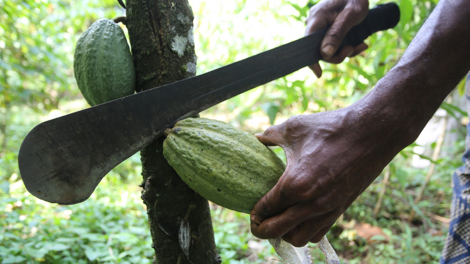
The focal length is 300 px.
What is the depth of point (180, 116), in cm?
38.8
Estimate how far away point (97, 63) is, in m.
0.37
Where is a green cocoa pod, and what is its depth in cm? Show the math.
Pixel: (222, 162)
Edges: (167, 135), (273, 186)
Apparent size = √((273 − 167)² + (186 − 135)²) = 118 px
Physical size ≈ 14.0 cm
Depth = focal length × physical size / apparent size = 300 × 14.0 / 118 = 35.6 cm
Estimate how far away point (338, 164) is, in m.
0.32
